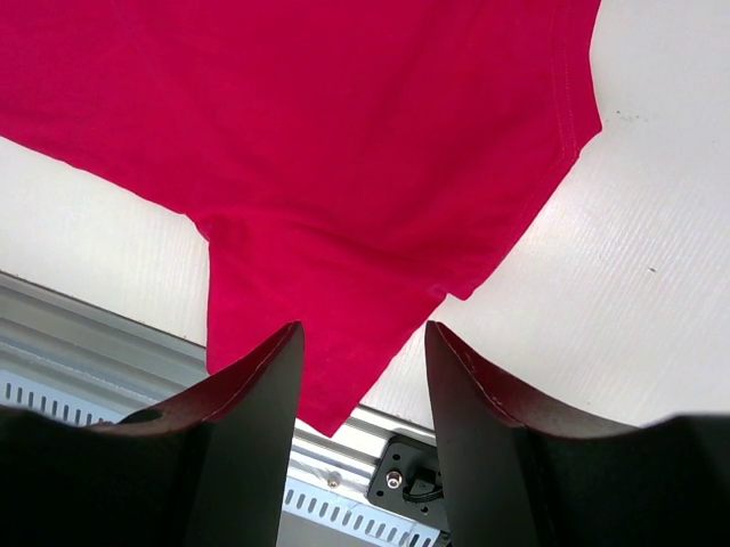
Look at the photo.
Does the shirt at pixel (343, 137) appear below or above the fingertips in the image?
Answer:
Above.
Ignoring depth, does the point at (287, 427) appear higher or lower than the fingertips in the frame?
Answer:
Lower.
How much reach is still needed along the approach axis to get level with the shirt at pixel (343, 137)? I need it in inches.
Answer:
Approximately 7.5 inches.
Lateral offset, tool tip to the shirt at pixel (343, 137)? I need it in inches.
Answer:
Left: 0.6 inches.
